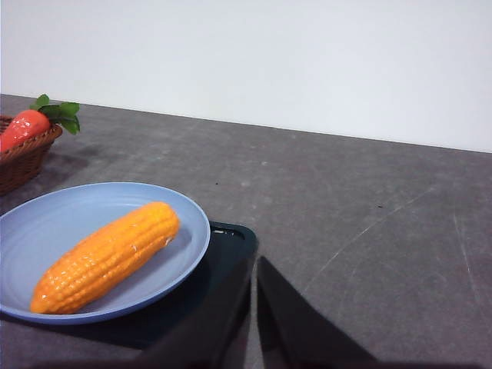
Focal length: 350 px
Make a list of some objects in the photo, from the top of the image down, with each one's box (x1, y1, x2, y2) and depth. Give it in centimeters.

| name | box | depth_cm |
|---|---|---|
| brown wicker basket | [0, 115, 62, 196] | 42.5 |
| blue plate | [0, 182, 210, 324] | 34.7 |
| yellow corn cob | [30, 201, 179, 314] | 27.0 |
| black tray | [1, 221, 258, 350] | 36.9 |

